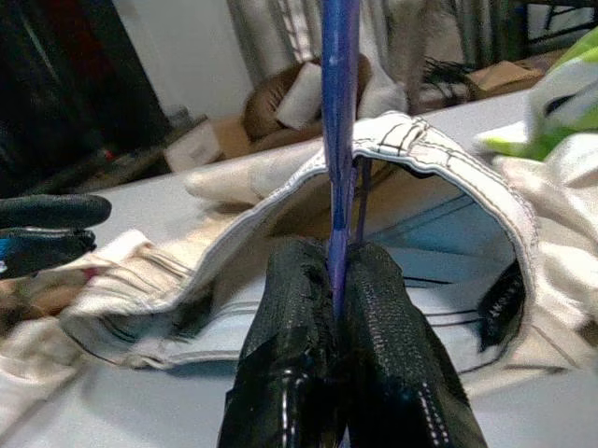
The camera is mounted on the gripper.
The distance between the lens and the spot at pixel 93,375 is 13 in.
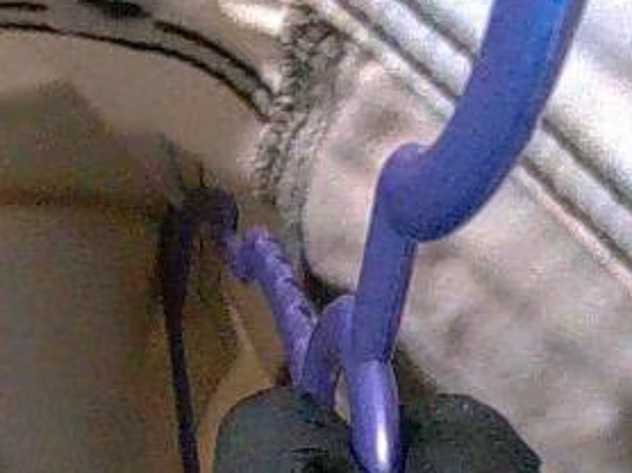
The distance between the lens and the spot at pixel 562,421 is 4 in.
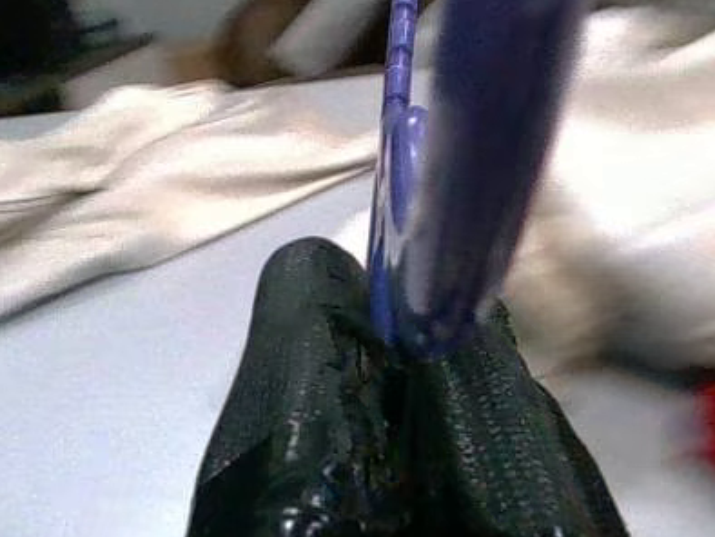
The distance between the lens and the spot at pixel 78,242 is 21 in.
